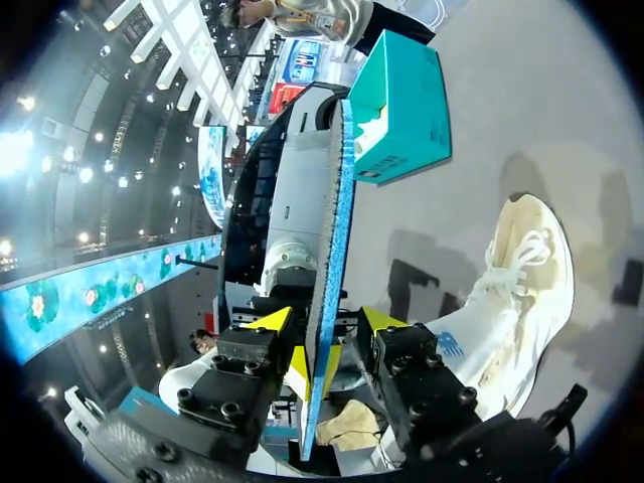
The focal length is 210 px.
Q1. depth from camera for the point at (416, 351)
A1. Its depth is about 2.8 in.

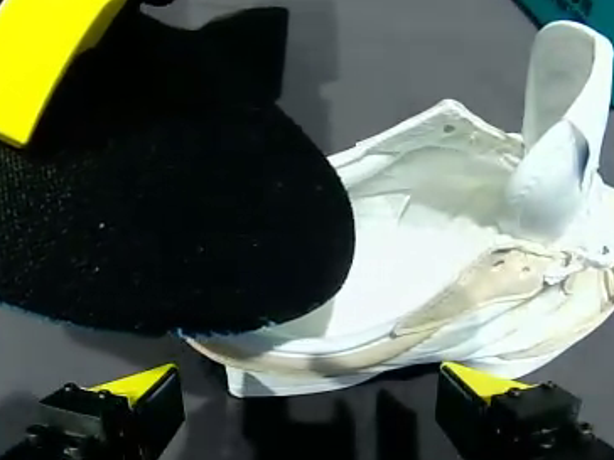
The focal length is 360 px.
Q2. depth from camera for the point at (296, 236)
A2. Its depth is about 3.6 in.

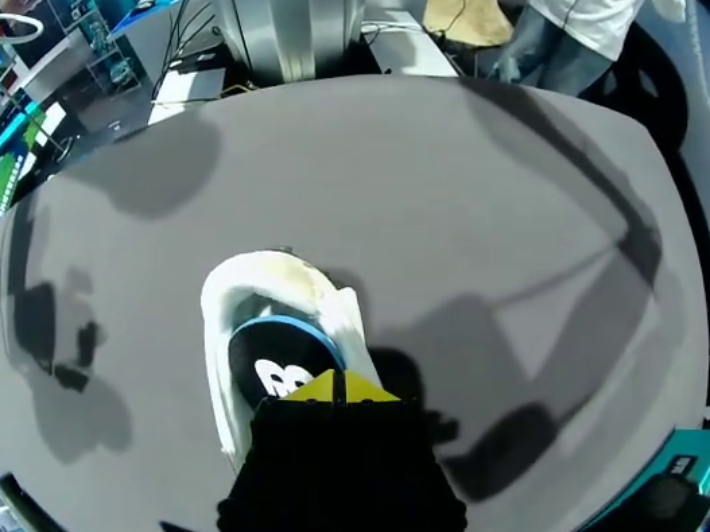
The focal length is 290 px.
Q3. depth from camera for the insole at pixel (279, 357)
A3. Its depth is about 4.9 in.

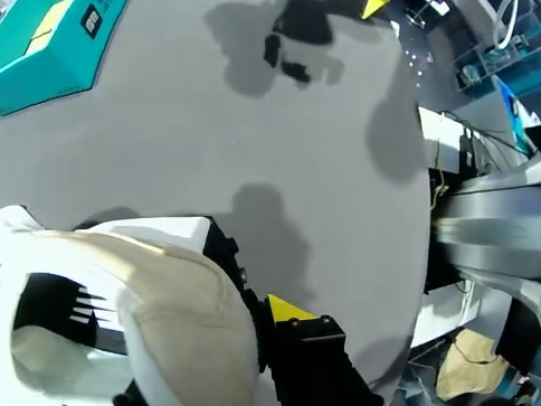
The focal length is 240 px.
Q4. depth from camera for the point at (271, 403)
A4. Its depth is about 12.0 in.

